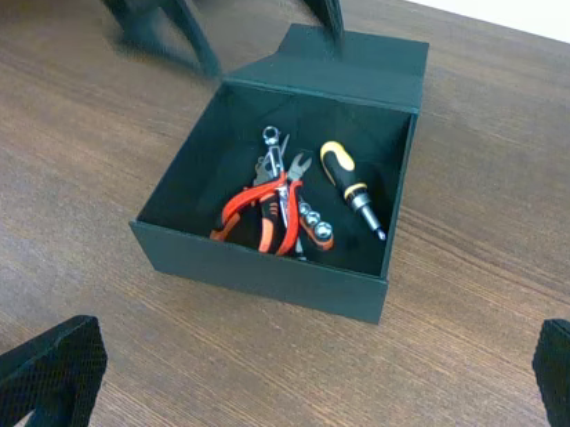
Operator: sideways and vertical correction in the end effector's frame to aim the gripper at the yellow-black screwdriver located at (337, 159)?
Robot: Right: 1.6 centimeters, down: 10.1 centimeters.
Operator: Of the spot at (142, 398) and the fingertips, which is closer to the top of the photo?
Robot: The fingertips.
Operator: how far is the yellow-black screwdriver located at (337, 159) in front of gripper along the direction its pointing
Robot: 34.7 centimeters.
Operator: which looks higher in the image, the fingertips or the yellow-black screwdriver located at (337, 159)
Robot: The yellow-black screwdriver located at (337, 159).
